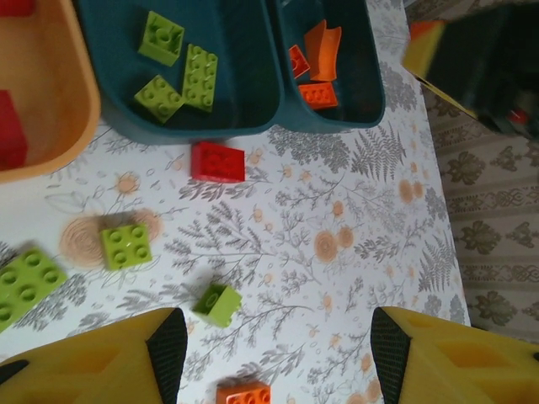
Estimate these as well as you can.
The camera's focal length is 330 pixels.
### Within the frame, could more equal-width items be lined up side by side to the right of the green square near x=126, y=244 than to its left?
yes

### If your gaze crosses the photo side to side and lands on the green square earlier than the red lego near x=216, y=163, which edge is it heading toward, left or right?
right

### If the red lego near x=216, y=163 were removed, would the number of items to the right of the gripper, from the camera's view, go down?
no

